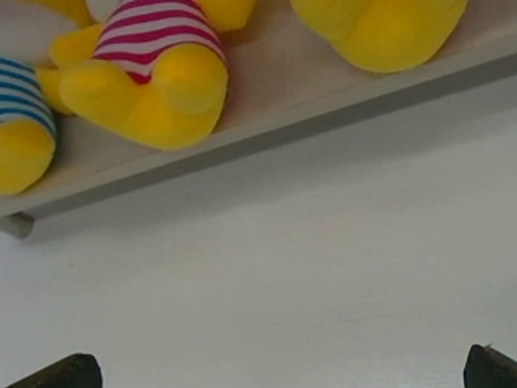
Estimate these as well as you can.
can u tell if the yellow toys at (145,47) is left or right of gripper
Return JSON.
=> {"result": "left"}
